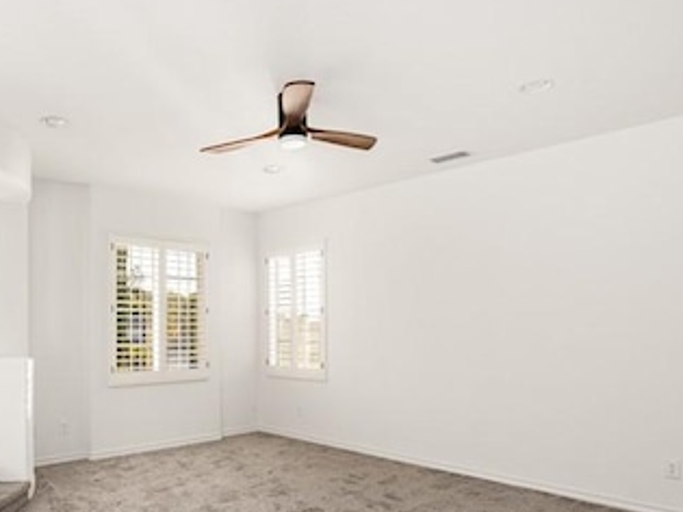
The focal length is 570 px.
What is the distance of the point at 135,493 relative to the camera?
4.23 m

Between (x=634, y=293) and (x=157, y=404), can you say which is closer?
(x=634, y=293)

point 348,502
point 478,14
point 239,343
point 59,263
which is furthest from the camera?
point 239,343

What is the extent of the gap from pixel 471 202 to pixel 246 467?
3.21 meters

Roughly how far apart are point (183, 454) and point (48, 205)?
2.88 meters

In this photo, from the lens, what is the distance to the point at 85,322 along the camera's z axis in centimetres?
537

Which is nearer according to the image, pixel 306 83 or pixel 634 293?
pixel 306 83

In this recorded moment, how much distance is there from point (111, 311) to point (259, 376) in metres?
2.24

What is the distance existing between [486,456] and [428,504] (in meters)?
1.03

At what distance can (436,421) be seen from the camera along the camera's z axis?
556cm

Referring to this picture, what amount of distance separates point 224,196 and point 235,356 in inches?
77.0

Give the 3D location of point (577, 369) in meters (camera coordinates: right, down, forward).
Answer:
(1.78, 0.92, 4.87)

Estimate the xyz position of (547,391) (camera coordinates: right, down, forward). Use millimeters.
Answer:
(1615, 1133, 4991)

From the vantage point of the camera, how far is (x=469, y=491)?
4815 millimetres

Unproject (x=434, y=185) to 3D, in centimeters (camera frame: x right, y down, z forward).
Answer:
(82, -64, 582)

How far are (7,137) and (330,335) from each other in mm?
3874

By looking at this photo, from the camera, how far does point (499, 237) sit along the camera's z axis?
5374 millimetres

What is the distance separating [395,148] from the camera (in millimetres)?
4979

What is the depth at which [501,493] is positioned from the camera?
480cm

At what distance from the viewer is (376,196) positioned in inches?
245

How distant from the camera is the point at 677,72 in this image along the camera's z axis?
3.85 m

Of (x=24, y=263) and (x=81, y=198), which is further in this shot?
(x=81, y=198)

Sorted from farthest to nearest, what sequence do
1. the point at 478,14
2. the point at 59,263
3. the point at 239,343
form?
1. the point at 239,343
2. the point at 59,263
3. the point at 478,14
